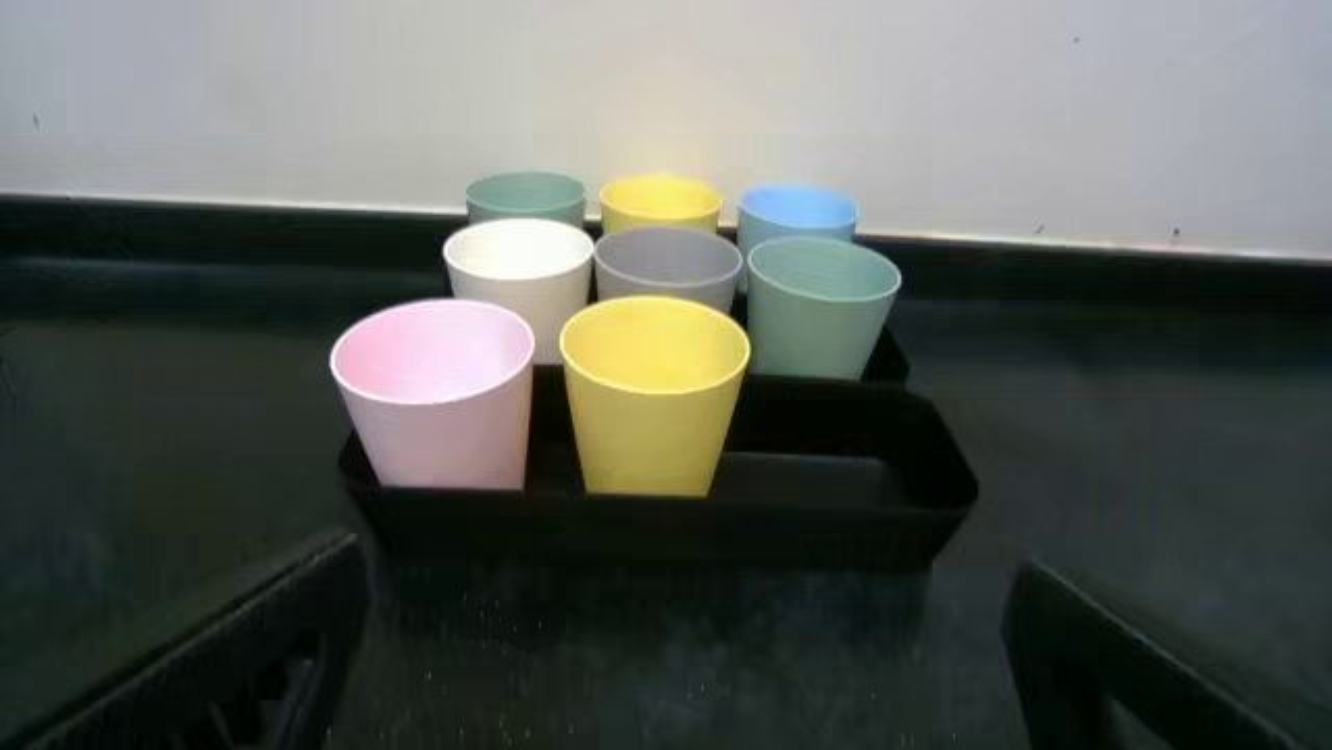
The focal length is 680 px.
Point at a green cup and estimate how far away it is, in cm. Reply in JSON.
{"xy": [854, 278], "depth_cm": 38.4}
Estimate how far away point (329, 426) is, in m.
0.372
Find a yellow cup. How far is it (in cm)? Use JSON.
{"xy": [654, 351], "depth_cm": 31.2}
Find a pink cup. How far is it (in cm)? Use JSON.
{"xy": [431, 361], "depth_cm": 30.0}
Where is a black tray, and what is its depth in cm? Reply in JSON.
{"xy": [843, 486], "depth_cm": 34.1}
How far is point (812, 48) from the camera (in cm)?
43.3
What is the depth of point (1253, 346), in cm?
51.6
